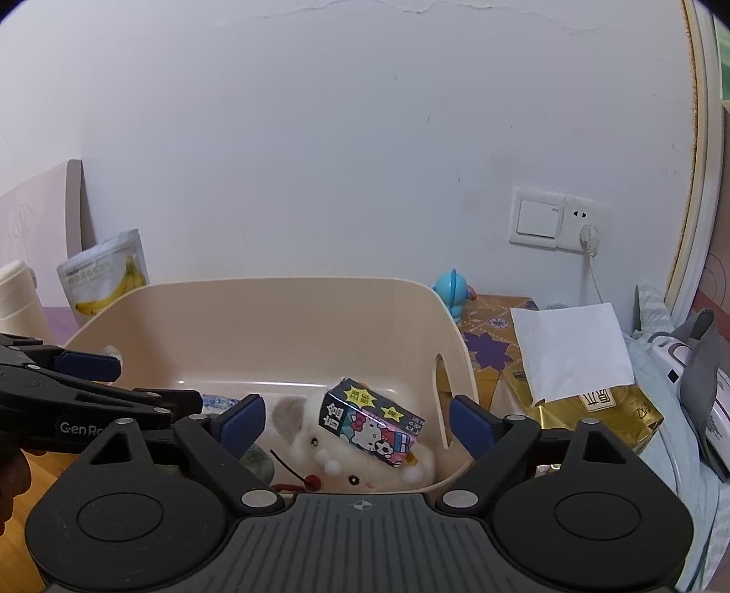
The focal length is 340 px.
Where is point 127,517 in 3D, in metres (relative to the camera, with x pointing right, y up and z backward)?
(-0.042, -0.035, -0.043)

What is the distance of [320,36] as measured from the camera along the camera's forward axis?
352 mm

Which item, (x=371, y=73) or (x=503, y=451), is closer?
(x=503, y=451)

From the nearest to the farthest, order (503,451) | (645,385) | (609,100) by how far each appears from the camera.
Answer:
1. (503,451)
2. (645,385)
3. (609,100)

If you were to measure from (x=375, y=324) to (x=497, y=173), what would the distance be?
314 mm

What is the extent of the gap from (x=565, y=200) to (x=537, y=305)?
0.611 ft

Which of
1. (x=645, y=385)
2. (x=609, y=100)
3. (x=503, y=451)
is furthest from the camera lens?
(x=609, y=100)

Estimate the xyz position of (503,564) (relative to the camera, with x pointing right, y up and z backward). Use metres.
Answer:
(0.022, -0.037, -0.039)

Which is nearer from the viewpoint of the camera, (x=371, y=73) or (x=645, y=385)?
(x=645, y=385)

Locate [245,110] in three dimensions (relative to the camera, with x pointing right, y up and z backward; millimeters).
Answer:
(-171, 312, -415)

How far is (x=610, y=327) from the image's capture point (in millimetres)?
253

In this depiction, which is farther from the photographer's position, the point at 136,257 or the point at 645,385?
the point at 136,257

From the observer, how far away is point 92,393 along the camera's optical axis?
0.341ft

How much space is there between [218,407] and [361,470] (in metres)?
0.168

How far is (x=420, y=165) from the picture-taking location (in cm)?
44.3

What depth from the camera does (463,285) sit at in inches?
16.77

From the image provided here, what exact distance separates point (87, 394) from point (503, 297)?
0.533 metres

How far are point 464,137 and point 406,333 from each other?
314 millimetres

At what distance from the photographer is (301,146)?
1.447 ft

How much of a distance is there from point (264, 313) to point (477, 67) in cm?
43.0

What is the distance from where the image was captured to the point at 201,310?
30.4cm

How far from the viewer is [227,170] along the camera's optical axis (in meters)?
0.464

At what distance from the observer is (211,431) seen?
0.095 m
